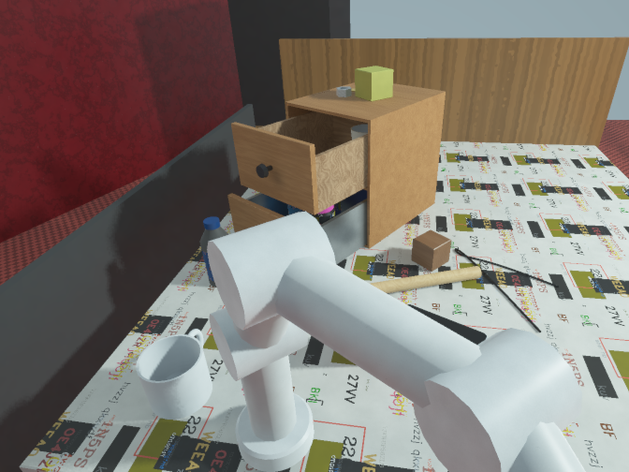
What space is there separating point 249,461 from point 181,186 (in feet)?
2.75

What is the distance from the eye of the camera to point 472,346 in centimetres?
29.4

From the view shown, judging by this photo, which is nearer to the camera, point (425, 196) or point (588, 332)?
point (588, 332)

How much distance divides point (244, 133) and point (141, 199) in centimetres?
35.3

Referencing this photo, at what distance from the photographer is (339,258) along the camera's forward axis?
91.7cm

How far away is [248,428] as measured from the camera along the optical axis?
0.56m

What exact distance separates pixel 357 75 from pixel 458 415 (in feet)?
2.75

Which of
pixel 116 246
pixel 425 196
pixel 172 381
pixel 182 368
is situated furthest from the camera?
pixel 425 196

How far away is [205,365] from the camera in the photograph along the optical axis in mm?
638

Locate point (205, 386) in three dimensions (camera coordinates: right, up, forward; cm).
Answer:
(-15.9, -22.1, 63.8)

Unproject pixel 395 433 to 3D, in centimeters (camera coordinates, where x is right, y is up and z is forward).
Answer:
(11.2, -27.1, 57.7)

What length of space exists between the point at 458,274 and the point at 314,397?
15.15 inches

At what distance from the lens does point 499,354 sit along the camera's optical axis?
0.28 m

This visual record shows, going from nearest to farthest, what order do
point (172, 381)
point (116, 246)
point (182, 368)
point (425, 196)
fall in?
point (172, 381), point (182, 368), point (116, 246), point (425, 196)

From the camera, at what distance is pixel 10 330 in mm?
733

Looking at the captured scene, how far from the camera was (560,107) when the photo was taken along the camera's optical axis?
141.2 centimetres

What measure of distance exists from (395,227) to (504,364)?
2.513ft

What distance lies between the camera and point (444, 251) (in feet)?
2.88

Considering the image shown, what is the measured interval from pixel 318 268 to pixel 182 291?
61.5cm

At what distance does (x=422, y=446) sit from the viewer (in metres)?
0.56

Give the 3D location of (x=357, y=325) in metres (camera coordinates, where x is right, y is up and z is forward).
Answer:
(0.032, -0.065, 0.307)
